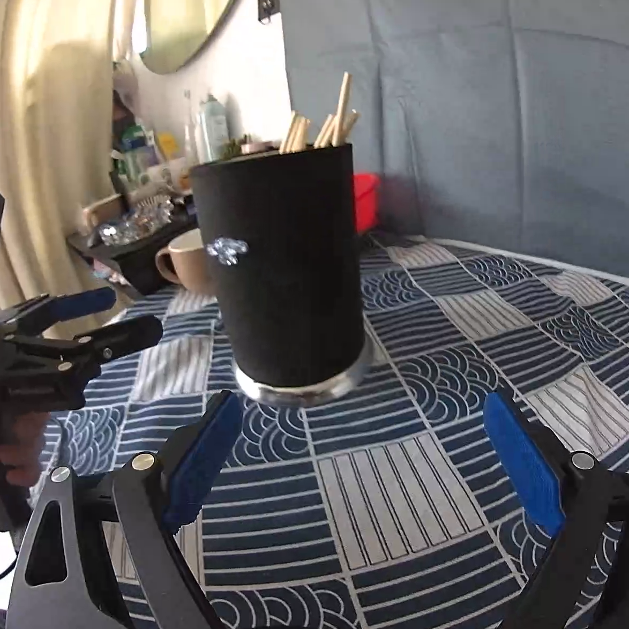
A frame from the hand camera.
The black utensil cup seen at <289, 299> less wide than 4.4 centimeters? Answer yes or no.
No

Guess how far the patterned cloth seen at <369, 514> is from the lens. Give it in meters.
0.146 meters or so.

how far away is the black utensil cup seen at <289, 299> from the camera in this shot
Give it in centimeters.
That's 18.7 centimeters.

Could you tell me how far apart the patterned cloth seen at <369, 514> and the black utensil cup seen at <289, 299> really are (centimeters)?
Just about 12.8 centimeters.

